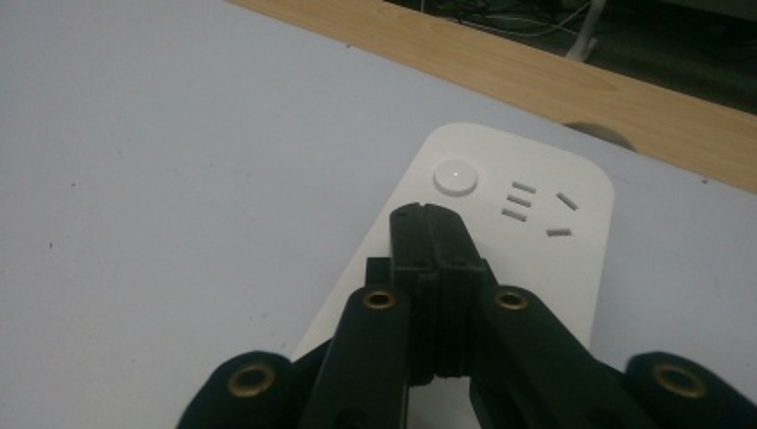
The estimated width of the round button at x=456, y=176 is 14 mm.
